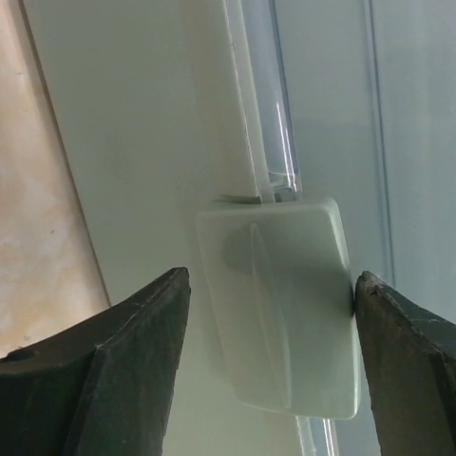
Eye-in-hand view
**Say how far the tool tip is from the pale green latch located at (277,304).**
11 mm

